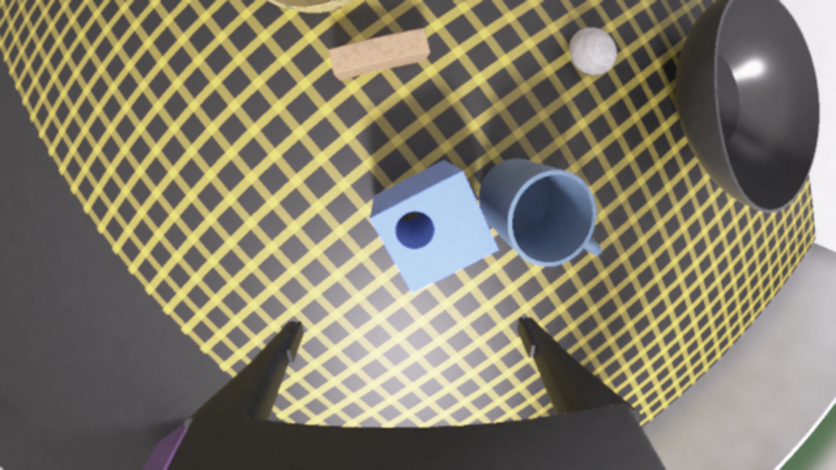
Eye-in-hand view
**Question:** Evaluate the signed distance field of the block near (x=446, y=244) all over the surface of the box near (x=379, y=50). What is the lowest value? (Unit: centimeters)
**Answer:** roughly 8.7 cm

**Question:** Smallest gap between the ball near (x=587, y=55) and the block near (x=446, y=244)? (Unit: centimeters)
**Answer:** roughly 14.5 cm

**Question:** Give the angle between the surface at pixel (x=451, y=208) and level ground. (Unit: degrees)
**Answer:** roughly 0°

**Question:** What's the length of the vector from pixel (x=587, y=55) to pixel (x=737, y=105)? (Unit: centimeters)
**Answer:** roughly 25.5 cm

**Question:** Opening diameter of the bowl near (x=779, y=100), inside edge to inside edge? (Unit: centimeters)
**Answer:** roughly 21.6 cm

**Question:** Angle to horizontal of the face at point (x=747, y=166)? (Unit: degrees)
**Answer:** roughly 55°

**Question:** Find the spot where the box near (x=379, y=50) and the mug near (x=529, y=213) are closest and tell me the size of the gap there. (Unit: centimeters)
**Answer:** roughly 11.0 cm

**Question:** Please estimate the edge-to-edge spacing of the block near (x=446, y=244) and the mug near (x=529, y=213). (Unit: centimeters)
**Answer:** roughly 1.0 cm

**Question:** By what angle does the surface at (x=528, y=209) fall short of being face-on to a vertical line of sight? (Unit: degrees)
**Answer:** roughly 0°

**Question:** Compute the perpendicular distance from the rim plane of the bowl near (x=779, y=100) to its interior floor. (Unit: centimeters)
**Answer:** roughly 9.9 cm

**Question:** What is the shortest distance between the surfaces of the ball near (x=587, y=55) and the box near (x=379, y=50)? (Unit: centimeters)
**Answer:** roughly 12.6 cm

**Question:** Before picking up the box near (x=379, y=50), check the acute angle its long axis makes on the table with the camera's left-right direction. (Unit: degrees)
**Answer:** roughly 13°

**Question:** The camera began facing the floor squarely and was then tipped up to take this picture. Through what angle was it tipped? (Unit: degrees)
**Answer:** roughly 17°

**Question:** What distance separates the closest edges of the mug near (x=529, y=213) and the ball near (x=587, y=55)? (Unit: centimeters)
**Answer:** roughly 9.5 cm

